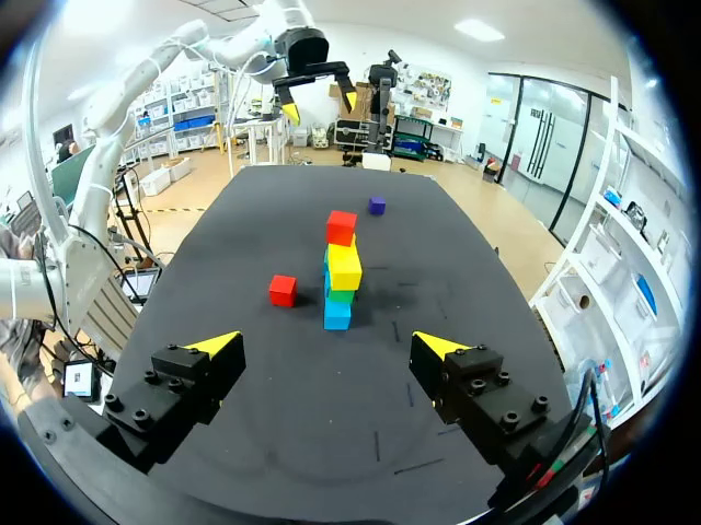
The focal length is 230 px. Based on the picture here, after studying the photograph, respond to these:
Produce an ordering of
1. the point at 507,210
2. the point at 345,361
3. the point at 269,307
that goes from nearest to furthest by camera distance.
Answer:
the point at 345,361
the point at 269,307
the point at 507,210

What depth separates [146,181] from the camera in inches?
83.28

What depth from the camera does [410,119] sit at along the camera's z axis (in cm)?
359.5

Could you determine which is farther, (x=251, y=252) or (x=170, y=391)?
(x=251, y=252)

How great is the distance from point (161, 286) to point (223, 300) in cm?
13.0

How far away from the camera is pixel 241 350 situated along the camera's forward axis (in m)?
0.098

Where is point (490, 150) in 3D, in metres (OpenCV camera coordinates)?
(3.309, -2.242, 3.778)

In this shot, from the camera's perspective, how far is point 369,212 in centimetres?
52.4

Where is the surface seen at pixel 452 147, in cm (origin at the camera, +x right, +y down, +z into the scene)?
(257.1, -236.7, 421.8)

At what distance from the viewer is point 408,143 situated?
385.9cm

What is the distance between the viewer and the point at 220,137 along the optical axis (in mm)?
3371

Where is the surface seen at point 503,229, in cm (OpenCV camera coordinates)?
(196.9, -30.1, 219.3)

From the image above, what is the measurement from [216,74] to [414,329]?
444.8 centimetres

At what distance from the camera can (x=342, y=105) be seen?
10.812ft

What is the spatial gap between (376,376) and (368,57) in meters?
4.604

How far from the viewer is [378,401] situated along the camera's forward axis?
0.214 meters

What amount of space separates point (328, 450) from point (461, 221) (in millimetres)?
577

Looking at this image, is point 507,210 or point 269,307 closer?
point 269,307

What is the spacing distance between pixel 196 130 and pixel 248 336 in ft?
15.378

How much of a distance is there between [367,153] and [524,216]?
8.338 ft

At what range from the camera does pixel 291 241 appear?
42.0cm

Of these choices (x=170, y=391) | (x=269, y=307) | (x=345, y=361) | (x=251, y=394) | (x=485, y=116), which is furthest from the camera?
(x=485, y=116)
